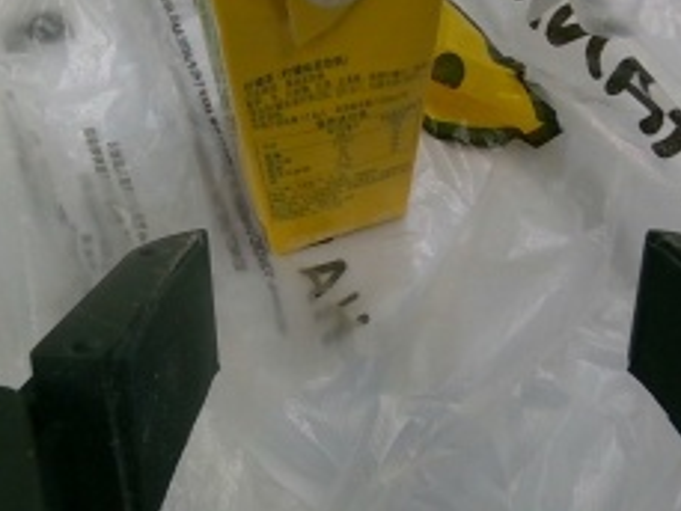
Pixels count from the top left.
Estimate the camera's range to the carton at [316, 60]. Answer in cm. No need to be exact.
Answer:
Depth: 12 cm.
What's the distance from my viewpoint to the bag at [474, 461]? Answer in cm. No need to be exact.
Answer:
The depth is 16 cm.
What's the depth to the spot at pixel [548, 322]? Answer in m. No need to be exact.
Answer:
Estimated at 0.18 m.
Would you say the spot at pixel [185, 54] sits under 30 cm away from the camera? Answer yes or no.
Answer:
yes
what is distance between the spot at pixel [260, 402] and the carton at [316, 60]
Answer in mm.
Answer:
Best guess: 89 mm.
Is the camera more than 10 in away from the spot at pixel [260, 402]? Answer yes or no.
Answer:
no
